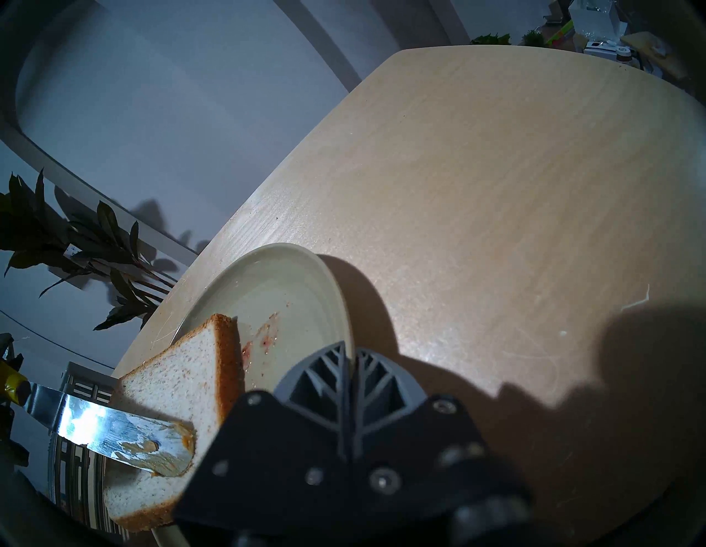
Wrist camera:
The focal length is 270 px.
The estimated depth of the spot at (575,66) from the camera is 12.6 cm.
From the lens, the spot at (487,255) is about 11.3 cm away.
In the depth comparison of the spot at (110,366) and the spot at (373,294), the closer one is the spot at (373,294).
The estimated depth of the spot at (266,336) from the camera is 16.4 cm.
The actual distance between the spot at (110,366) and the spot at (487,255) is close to 268.8 cm.
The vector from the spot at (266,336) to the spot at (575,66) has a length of 26.1 cm.
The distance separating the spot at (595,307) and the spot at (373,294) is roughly 9.4 cm.
